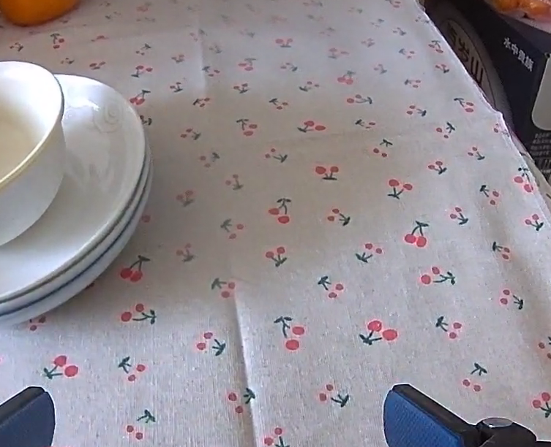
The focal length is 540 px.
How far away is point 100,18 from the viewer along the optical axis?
456 mm

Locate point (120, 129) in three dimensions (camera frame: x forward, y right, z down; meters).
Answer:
(0.278, -0.081, -0.050)

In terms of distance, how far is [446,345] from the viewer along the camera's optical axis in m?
0.236

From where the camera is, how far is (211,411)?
21.7 cm

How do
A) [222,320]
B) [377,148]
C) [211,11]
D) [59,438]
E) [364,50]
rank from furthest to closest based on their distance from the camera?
[211,11]
[364,50]
[377,148]
[222,320]
[59,438]

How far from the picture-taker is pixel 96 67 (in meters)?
0.398

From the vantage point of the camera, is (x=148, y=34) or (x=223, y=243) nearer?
(x=223, y=243)

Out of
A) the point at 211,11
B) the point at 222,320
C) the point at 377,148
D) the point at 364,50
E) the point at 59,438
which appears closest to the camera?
the point at 59,438

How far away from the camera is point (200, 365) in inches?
9.14

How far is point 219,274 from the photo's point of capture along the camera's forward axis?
0.266 metres

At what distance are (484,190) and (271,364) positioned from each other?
160mm

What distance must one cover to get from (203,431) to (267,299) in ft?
0.233

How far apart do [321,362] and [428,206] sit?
111mm

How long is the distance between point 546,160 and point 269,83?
18.51 inches

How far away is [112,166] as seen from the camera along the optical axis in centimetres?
26.3

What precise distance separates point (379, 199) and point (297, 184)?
1.83 inches

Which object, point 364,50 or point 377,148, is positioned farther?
point 364,50

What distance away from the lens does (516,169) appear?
1.009ft

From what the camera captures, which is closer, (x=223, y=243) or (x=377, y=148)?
(x=223, y=243)

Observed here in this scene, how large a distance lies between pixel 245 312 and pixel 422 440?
0.153 m

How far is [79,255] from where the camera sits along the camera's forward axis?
0.224m

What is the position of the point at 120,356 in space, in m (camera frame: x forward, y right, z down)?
(0.236, -0.070, 0.060)

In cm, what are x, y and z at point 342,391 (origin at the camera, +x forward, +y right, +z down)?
(22.4, 2.9, 7.1)
